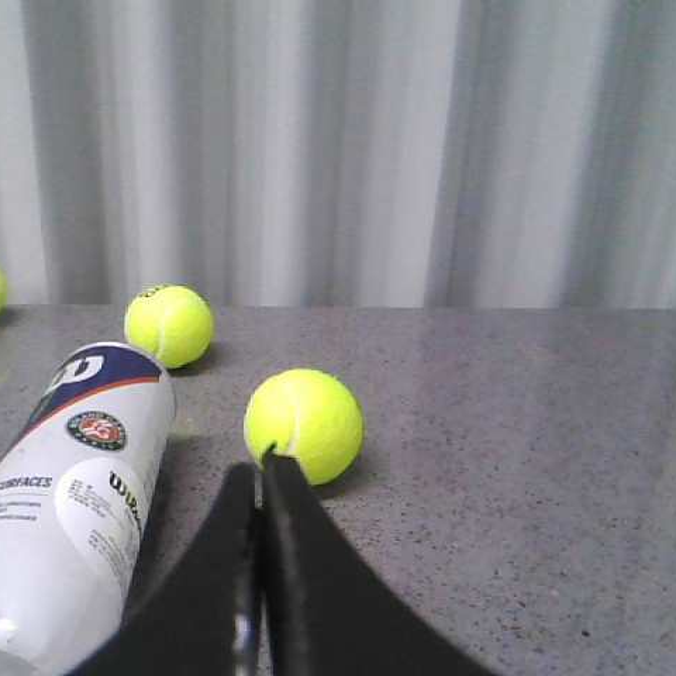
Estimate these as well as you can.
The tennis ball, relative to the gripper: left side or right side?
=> Right.
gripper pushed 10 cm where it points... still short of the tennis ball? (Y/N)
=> Y.
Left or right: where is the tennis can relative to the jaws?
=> Left.
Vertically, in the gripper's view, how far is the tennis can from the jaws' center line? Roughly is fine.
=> 9 cm down.
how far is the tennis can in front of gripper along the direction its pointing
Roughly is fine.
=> Around 11 cm.
